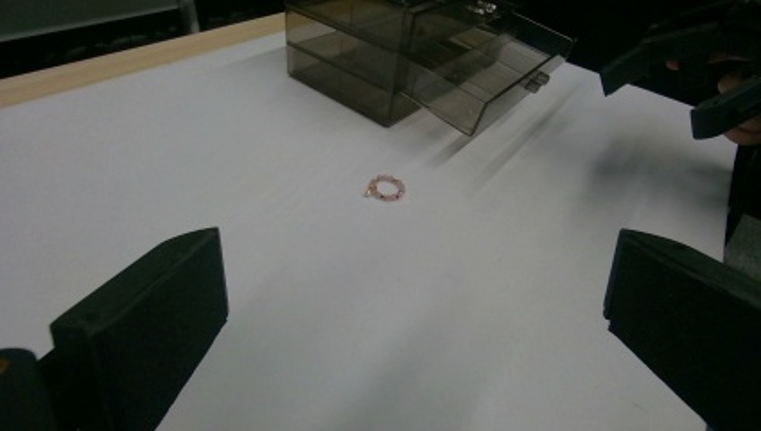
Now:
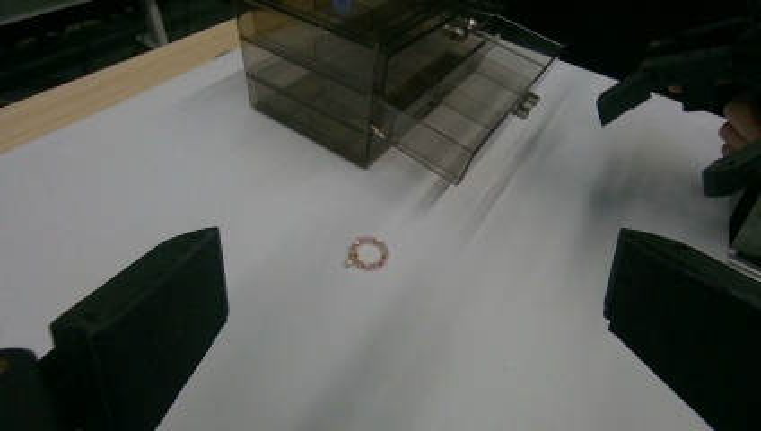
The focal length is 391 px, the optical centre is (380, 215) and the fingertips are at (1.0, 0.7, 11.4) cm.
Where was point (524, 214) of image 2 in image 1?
[532, 175]
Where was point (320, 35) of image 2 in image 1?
[356, 3]
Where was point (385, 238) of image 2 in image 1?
[402, 178]
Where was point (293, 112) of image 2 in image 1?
[327, 79]
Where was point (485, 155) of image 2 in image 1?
[498, 126]
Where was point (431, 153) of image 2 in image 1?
[449, 110]
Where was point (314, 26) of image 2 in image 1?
out of view
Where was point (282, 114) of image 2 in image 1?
[316, 81]
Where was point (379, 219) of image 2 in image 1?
[398, 165]
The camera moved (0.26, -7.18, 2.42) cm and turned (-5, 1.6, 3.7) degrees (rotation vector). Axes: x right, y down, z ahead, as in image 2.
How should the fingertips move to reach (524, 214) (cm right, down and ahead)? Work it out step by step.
In image 1: (532, 175)
Lens distortion: small
Corrected for the turn = (532, 175) rotated by (5, -1.6, -3.7) degrees = (518, 131)
Disparity in y = 131 - 214 = -83 px
Pixels from centre = 131 - 215 = -84 px
Depth = (focal length * move down - pixels from centre * move ahead) / disparity = (391 * (-7.18) - (-84) * 2.42) / (-83) = (-2807.38 - (-203.28)) / (-83) = -2604.1 / (-83) = 31.4 cm
Right of the camera = (x - centre x) * depth / focal length = (524 - 380) * 31.4 / 391 = 11.6 cm
Down from the camera = (y - centre y) * depth / focal length = (214 - 215) * 31.4 / 391 = -0.1 cm
Offset = (right, down, depth) - fingertips = (11.6, -0.1, 31.4) - (1.0, 0.7, 11.4) = (10.6, -0.8, 20.0) cm
If I closed now, would that point be between the fingertips? no
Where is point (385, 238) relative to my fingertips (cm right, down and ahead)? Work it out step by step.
In image 1: (402, 178)
Lens distortion: small
Corrected for the turn = (402, 178) rotated by (5, -1.6, -3.7) degrees = (388, 142)
Disparity in y = 142 - 238 = -96 px
Pixels from centre = 142 - 215 = -73 px
Depth = (focal length * move down - pixels from centre * move ahead) / disparity = (391 * (-7.18) - (-73) * 2.42) / (-96) = (-2807.38 - (-176.66)) / (-96) = -2630.72 / (-96) = 27.4 cm
Right of the camera = (x - centre x) * depth / focal length = (385 - 380) * 27.4 / 391 = 0.4 cm
Down from the camera = (y - centre y) * depth / focal length = (238 - 215) * 27.4 / 391 = 1.6 cm
Offset = (right, down, depth) - fingertips = (0.4, 1.6, 27.4) - (1.0, 0.7, 11.4) = (-0.6, 0.9, 16.0) cm
If I closed now, would that point be between the fingertips? no
